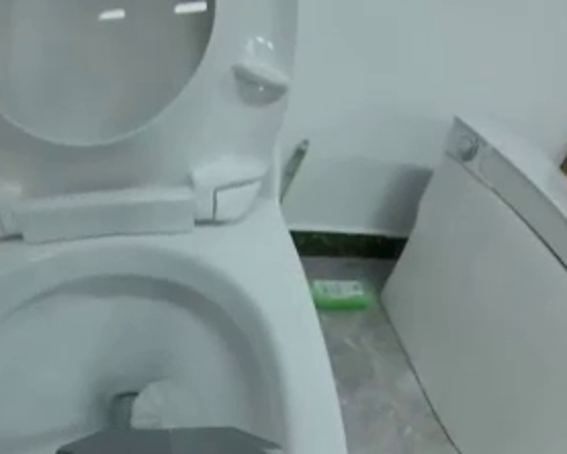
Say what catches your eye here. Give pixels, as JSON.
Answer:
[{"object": "bowl", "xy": [109, 318]}, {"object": "brush", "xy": [162, 399]}]

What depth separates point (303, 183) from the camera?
81.2cm

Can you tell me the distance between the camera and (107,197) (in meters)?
0.257

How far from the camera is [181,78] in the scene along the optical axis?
0.265 meters

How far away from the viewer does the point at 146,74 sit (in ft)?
0.887

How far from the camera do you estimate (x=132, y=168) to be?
0.858ft

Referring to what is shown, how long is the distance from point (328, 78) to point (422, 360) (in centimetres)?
64.1

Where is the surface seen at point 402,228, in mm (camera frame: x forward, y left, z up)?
(998, -360, 7)

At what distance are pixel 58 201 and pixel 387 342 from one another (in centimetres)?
76.7

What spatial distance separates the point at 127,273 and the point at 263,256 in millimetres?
132

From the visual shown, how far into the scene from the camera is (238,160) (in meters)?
0.297

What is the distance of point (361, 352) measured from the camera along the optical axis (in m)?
0.713

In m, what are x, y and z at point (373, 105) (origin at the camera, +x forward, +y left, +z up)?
(0.754, -0.209, 0.277)

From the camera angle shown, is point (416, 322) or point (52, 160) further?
point (416, 322)

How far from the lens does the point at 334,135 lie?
767 mm

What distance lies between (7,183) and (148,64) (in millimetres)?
170

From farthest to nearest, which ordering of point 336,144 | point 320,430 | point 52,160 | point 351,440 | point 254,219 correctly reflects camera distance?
point 336,144 > point 351,440 > point 254,219 > point 52,160 > point 320,430
